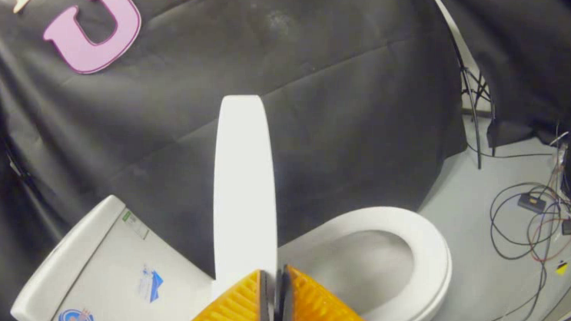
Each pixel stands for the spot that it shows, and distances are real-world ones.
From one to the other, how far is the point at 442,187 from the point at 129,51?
1251 millimetres

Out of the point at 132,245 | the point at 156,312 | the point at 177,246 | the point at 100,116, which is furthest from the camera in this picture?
the point at 177,246

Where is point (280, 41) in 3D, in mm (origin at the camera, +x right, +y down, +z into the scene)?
(-7, -369, 607)

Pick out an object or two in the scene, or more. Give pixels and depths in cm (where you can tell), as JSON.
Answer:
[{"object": "thin stand leg", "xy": [473, 114], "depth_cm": 89.2}, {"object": "tank", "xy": [102, 276], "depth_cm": 24.3}, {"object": "white seat ring", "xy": [429, 259]}]

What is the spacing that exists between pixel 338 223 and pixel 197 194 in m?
0.42

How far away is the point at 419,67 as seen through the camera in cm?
68.1

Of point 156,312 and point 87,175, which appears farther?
point 87,175

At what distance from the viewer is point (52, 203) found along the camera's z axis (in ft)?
1.70

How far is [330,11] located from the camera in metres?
0.59

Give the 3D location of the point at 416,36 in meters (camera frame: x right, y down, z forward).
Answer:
(0.427, -0.467, 0.641)

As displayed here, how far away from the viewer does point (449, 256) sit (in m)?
0.31

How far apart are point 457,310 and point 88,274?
0.83 metres

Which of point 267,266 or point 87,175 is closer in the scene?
point 267,266

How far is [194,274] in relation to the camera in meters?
0.46

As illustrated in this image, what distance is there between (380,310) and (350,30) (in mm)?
755

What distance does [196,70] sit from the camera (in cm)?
59.6

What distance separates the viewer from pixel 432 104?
74.4 cm

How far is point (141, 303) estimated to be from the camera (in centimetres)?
27.4
